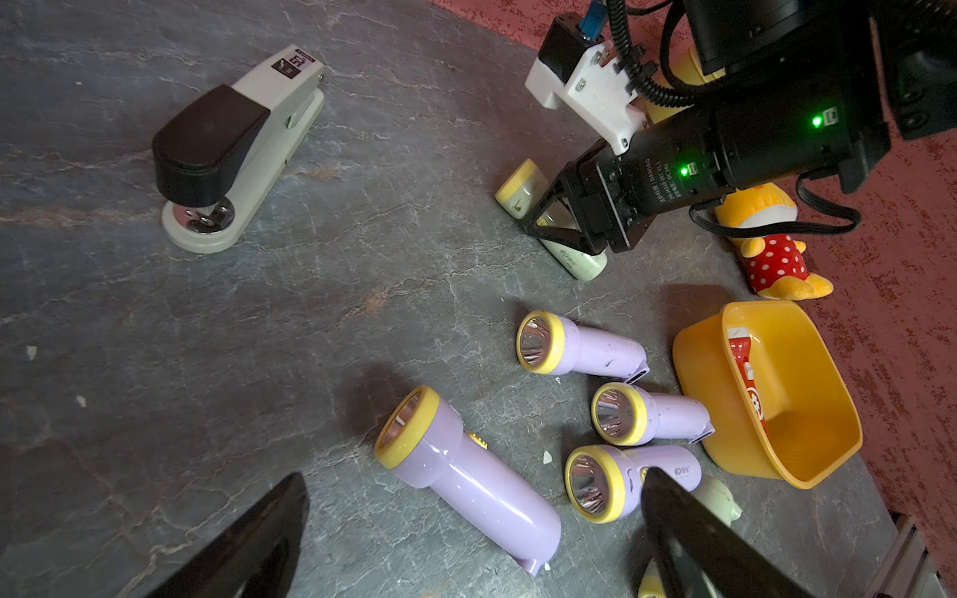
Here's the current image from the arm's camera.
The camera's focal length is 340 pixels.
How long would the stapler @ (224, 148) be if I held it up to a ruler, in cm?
Probably 13.7 centimetres.
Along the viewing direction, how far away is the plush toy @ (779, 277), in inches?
Somewhere near 19.3 inches.
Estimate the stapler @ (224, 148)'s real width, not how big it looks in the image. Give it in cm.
6.5 centimetres, roughly.
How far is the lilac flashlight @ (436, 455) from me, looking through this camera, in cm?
That's 17.6 centimetres.
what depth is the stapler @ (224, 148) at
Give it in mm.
Roughly 163 millimetres from the viewpoint.
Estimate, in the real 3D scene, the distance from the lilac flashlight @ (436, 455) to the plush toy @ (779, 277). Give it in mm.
572 millimetres or so.
